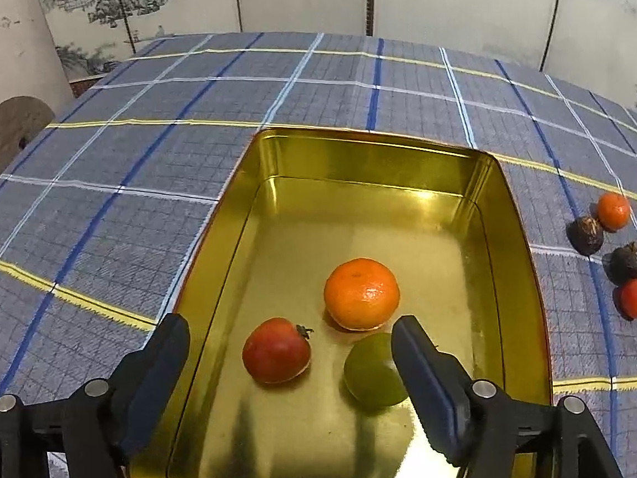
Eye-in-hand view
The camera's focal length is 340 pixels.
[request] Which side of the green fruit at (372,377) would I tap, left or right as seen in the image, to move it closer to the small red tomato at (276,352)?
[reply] right
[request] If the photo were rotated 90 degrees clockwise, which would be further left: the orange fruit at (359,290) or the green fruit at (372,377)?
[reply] the green fruit
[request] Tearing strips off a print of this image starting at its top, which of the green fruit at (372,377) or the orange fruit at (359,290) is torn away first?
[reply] the orange fruit
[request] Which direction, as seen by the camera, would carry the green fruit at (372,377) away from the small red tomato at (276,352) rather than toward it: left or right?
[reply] right
